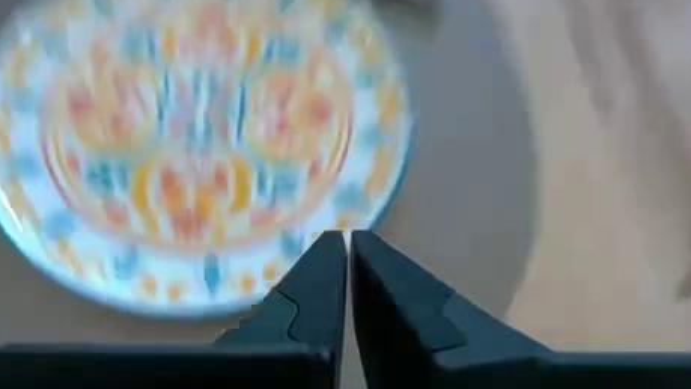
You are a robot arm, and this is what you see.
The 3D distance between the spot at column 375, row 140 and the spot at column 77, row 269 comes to 5.7 inches.
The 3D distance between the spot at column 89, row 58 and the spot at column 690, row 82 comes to 14.1 inches.
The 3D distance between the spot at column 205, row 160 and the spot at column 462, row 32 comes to 7.1 inches.
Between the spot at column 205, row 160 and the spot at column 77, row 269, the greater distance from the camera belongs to the spot at column 205, row 160.
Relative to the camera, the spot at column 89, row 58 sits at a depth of 9.5 inches.
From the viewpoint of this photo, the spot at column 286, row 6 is 10.8 inches away.
